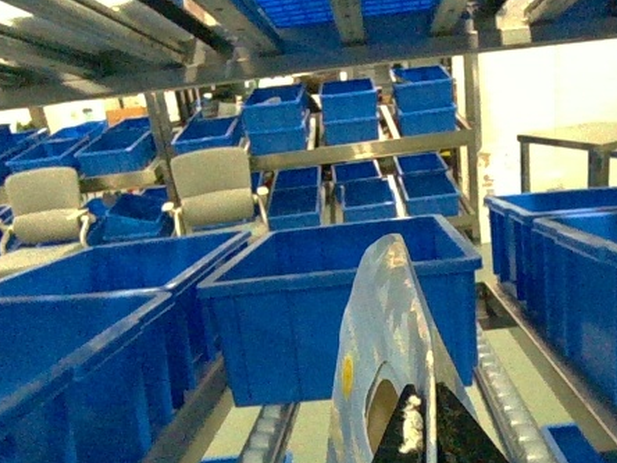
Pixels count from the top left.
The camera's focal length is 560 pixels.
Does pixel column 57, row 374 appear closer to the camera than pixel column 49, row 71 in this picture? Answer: yep
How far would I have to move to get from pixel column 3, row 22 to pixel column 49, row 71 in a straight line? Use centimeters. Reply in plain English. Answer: Around 23.1 cm.
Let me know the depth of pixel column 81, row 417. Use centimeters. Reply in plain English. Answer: The camera is 48.0 cm from pixel column 81, row 417.
